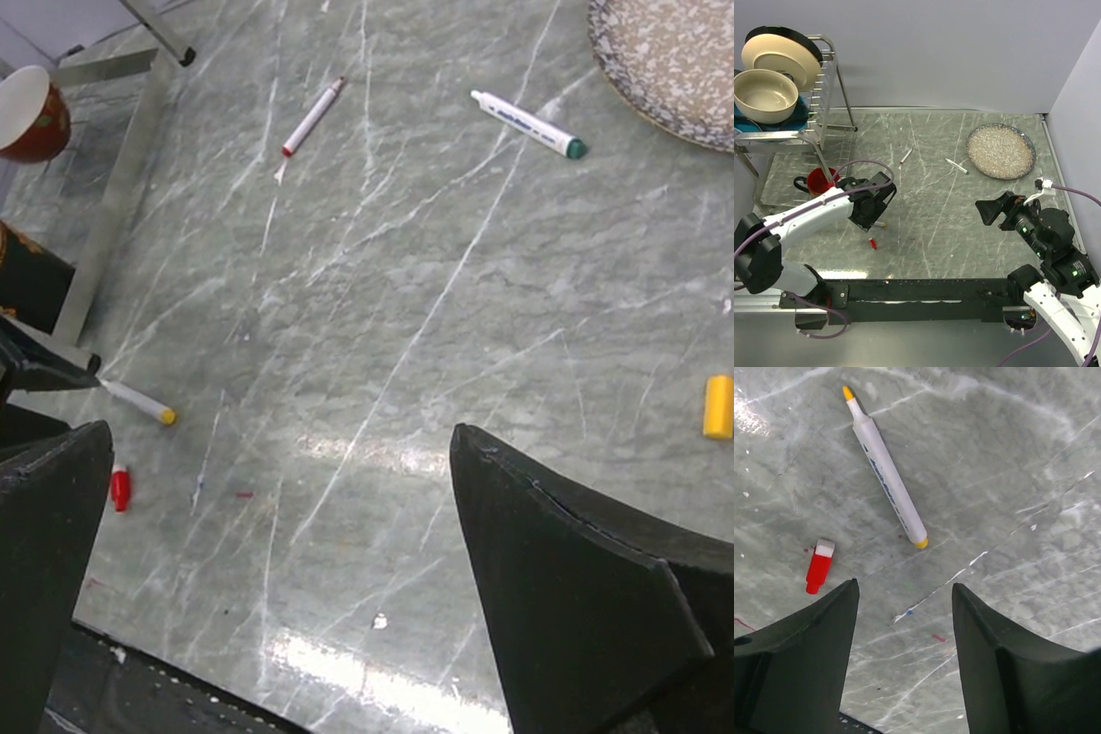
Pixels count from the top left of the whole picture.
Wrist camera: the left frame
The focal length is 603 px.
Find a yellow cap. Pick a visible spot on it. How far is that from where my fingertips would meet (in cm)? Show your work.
Where the fingertips would meet: at (278, 438), depth ≈ 14.9 cm
Yellow cap: at (719, 406), depth ≈ 29.7 cm
Ahead = object depth − fingertip depth = 29.7 − 14.9 = 14.8 cm
Right of the fingertips ≈ 21.5 cm
Down from the fingertips ≈ 0.2 cm
Total distance = √(ahead² + right² + down²) = √(14.8² + 21.5² + 0.2²) = 26.1 cm
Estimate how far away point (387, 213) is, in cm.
46.5
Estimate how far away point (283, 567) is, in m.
0.411
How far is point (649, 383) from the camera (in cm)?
32.7
